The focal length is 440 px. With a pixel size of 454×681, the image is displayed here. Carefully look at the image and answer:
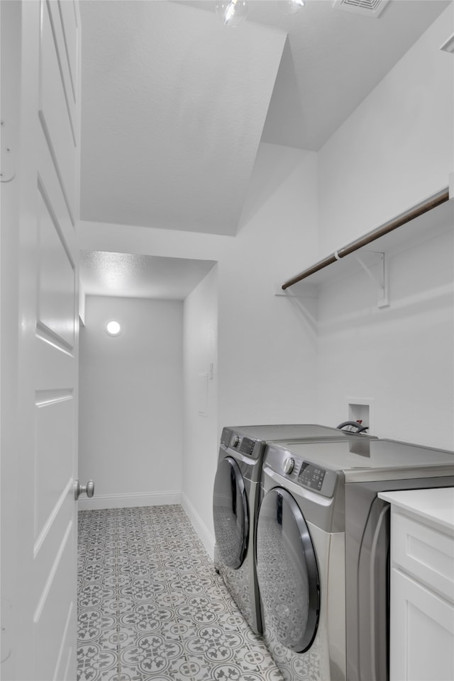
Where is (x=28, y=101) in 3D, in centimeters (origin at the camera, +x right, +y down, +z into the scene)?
(-27, -33, 60)

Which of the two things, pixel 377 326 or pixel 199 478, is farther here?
pixel 199 478

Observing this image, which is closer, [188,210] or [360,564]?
[360,564]

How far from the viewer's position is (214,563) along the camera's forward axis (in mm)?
2684

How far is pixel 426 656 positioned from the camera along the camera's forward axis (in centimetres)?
118

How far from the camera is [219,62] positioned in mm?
2121

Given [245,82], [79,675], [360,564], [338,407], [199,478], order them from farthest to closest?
[199,478]
[338,407]
[245,82]
[79,675]
[360,564]

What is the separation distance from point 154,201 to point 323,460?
1.82 m

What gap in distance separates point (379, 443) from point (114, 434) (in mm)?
2618

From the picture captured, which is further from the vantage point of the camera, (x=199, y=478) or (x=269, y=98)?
(x=199, y=478)

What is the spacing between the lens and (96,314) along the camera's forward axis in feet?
12.9

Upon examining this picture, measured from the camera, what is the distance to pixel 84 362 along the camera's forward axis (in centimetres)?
388

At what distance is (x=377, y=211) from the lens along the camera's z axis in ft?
7.91

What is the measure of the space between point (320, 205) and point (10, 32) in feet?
8.89

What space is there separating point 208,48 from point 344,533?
2136 mm

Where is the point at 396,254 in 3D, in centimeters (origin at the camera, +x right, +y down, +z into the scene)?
(84, -43, 219)

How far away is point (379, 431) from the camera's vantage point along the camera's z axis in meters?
2.26

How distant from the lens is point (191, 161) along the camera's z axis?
245 cm

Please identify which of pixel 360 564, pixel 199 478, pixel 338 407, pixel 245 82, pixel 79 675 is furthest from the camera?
pixel 199 478

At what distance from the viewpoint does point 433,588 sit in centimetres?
116

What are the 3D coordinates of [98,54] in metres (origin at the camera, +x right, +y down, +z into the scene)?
(-0.58, -1.29, 2.00)

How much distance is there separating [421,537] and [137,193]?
220 centimetres

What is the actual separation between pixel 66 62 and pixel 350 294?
1969 millimetres
